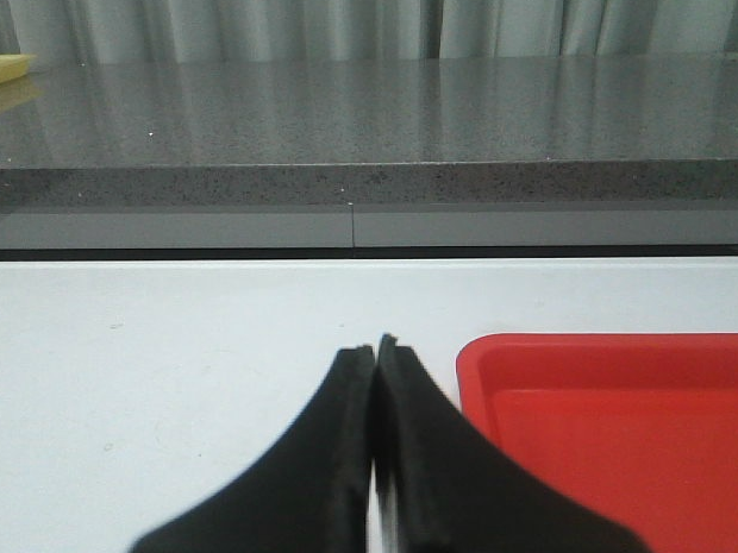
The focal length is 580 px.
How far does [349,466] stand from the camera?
3.08 inches

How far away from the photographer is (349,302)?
49.8 centimetres

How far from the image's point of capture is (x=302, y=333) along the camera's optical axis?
0.459 metres

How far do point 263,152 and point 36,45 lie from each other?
2.502ft

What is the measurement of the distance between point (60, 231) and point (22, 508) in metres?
0.326

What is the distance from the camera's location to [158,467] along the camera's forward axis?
345mm

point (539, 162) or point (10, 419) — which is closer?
point (10, 419)

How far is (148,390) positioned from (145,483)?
0.274ft

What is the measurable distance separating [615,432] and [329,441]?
1.042 feet

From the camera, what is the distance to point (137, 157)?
1.825ft

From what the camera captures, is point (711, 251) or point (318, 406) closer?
point (318, 406)

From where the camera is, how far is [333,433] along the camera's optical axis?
86 mm

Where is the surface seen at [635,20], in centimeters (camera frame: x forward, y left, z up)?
(106.9, -49.4, 47.5)

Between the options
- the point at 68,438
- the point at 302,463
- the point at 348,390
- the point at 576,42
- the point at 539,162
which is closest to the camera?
the point at 302,463

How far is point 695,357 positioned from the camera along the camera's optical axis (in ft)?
1.235

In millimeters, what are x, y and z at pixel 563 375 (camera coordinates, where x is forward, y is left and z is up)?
(384, -127, -64)

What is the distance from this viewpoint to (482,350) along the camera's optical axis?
38.0 centimetres

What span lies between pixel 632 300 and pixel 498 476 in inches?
18.15

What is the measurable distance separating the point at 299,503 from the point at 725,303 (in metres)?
0.506

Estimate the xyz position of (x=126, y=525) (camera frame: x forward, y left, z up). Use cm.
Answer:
(31.2, 12.5, -12.8)

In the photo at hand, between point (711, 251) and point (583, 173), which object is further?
point (711, 251)

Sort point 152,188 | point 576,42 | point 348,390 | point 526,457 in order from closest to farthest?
point 348,390
point 526,457
point 152,188
point 576,42

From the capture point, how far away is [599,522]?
6.3 cm
